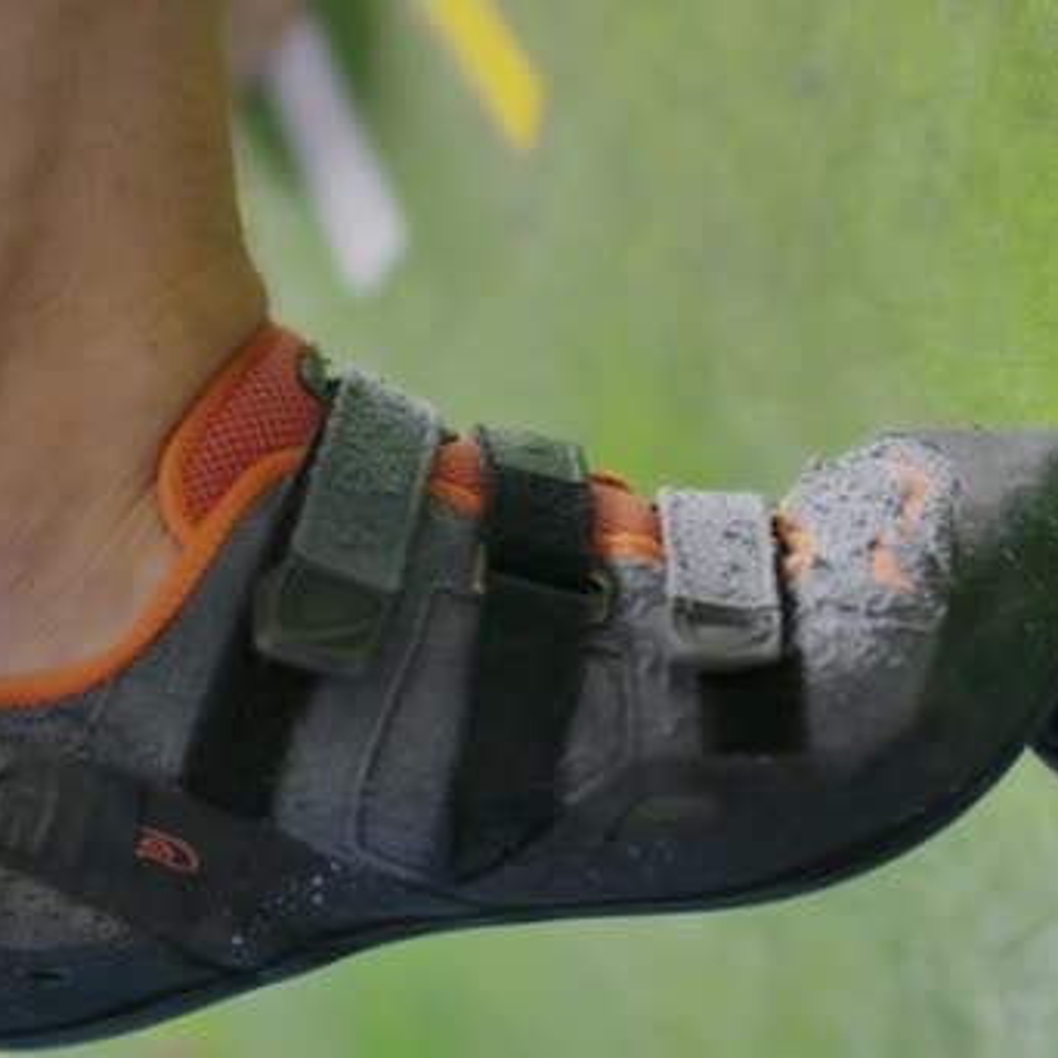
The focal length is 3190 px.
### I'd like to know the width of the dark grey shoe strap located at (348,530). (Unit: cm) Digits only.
2.0

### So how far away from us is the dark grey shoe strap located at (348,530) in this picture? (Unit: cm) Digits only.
55.2

